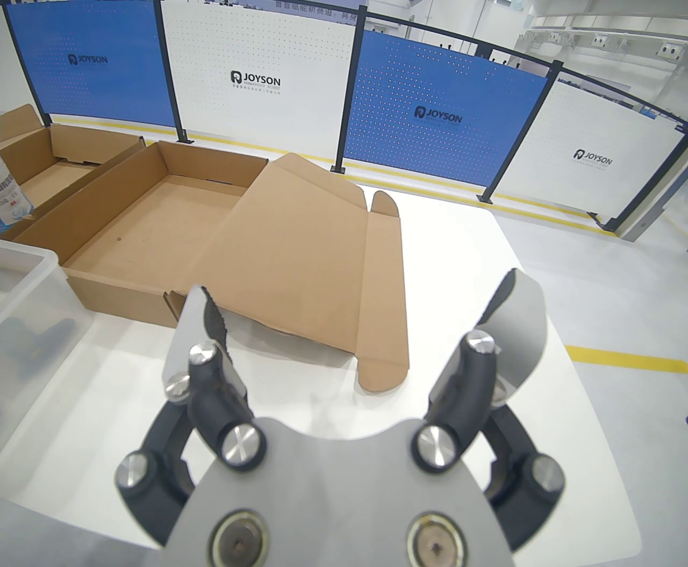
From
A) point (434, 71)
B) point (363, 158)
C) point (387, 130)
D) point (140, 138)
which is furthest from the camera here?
point (363, 158)

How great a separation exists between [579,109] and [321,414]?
9.444ft

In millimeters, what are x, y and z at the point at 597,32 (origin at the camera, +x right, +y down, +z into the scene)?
(2585, -2453, 2222)

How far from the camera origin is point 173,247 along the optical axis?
0.367 metres

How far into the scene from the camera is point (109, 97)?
2.134 metres

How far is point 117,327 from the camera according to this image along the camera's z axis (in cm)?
27.7

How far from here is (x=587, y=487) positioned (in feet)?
0.773

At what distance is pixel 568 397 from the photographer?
0.997ft

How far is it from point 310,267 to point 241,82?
8.040 ft

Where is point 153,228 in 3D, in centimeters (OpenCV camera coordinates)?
(-29.4, -7.0, 38.7)

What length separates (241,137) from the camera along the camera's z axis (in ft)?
7.837

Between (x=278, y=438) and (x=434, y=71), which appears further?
(x=434, y=71)

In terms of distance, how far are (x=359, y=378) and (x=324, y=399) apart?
41 mm

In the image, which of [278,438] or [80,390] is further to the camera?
[80,390]

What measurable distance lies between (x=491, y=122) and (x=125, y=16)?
300.3cm

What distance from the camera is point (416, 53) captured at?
1789mm

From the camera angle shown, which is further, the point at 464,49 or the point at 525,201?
the point at 525,201

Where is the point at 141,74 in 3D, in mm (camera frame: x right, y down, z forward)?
(-1708, -1694, 2003)

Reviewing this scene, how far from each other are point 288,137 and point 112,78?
1608mm

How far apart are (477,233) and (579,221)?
2.956m

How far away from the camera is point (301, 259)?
343mm

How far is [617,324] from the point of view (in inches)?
60.79

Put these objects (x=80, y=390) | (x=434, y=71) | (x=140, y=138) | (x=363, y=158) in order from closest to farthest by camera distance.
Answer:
(x=80, y=390), (x=140, y=138), (x=434, y=71), (x=363, y=158)
